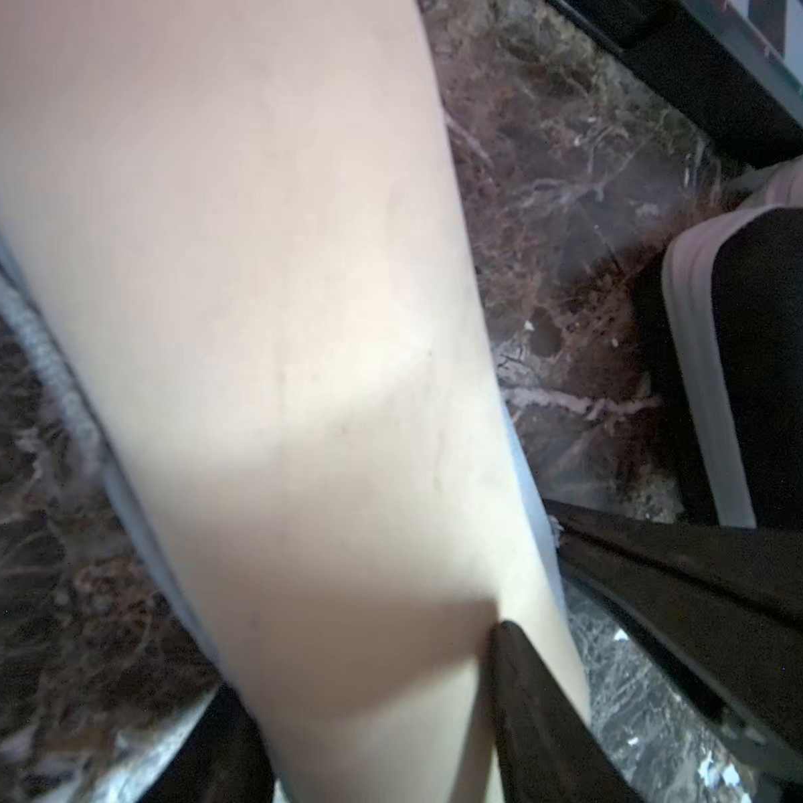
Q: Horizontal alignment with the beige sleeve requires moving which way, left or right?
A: left
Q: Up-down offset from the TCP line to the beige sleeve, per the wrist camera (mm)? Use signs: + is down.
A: -87
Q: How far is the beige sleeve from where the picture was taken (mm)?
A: 57
